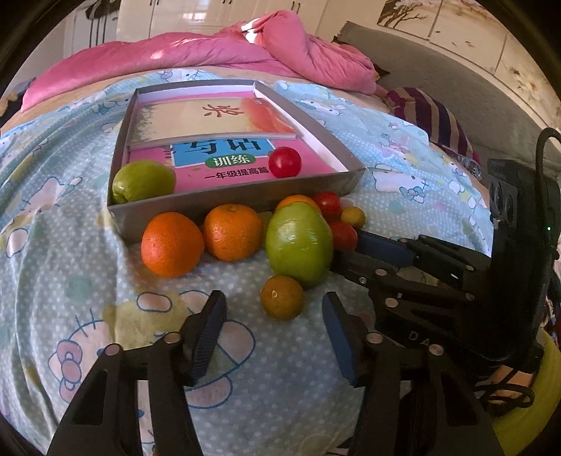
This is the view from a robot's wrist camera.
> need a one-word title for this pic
Fruit
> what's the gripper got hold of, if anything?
It doesn't clearly hold anything, though a small brownish-orange ball sits between its black fingers.
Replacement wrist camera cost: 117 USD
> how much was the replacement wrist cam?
117 USD
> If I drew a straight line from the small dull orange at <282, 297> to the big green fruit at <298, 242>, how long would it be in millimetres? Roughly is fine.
32
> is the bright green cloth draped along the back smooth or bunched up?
The cloth draped along the back is pink, not green, and it's bunched up.
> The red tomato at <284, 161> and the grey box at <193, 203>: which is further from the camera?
red tomato
